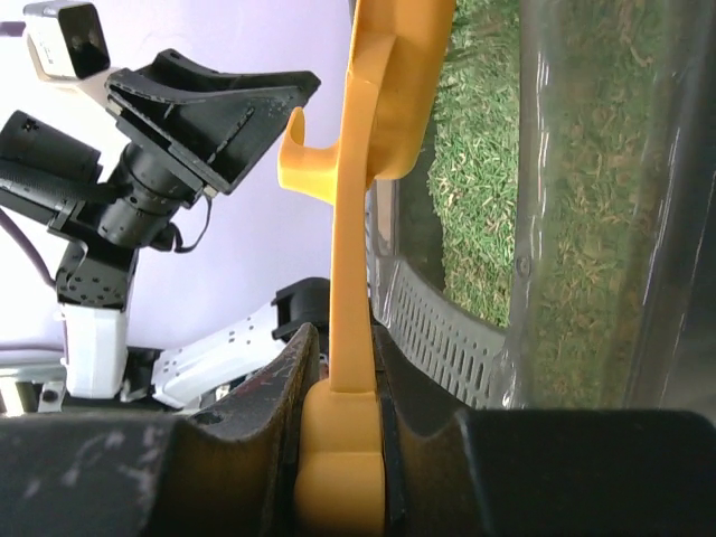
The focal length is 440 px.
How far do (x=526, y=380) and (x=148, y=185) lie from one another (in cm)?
30.8

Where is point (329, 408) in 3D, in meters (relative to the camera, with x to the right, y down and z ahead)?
(-0.006, 0.027, 0.086)

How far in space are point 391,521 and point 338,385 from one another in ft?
0.093

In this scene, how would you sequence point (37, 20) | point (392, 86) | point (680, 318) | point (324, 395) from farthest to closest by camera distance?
point (37, 20)
point (392, 86)
point (680, 318)
point (324, 395)

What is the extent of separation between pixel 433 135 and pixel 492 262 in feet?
0.400

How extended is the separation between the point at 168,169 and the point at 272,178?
1.444 ft

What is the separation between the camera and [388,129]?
0.148 meters

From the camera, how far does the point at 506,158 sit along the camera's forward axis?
27.9 cm

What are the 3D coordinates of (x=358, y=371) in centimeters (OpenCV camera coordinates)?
(0.0, 2.1, 9.3)

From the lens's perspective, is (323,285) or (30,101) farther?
(30,101)

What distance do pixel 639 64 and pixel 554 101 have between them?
0.062 feet

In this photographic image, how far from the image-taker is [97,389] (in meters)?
0.515

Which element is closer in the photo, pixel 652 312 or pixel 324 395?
pixel 324 395

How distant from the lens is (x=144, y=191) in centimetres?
33.5

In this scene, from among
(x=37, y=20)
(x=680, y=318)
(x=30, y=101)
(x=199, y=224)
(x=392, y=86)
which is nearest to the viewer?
(x=680, y=318)

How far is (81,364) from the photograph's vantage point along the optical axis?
1.563 feet

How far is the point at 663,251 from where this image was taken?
0.108 metres

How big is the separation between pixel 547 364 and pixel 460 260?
20.5cm

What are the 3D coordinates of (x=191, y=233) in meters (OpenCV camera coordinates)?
(-0.291, -0.068, 0.766)

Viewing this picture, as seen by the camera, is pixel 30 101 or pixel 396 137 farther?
pixel 30 101

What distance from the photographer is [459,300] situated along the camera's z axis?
0.329 metres

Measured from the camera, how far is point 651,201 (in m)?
0.106

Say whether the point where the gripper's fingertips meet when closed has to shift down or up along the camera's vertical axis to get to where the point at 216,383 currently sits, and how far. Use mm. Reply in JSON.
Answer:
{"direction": "down", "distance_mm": 117}

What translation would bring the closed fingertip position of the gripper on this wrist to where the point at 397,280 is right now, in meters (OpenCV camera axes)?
(0.033, -0.014, 0.175)

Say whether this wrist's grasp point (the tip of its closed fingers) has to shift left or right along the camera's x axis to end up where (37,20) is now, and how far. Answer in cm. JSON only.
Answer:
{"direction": "left", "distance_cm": 19.8}

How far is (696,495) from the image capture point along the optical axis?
0.031 metres

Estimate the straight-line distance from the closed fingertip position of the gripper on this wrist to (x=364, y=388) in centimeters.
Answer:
5.9
